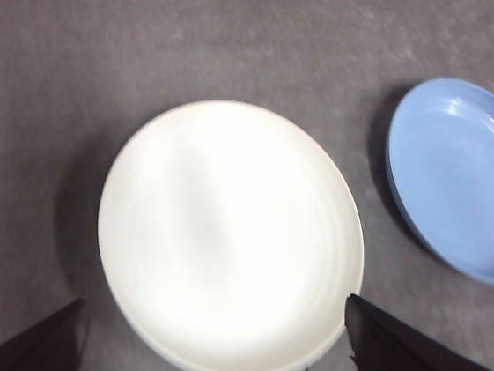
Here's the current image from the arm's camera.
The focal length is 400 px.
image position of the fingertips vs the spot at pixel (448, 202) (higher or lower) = Lower.
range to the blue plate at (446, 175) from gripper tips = 35.6 cm.
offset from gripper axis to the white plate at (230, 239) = 0.8 cm right and 5.8 cm down.
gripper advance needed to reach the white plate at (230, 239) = 18.0 cm.
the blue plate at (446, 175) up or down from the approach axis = Down.
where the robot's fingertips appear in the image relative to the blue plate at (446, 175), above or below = Below.
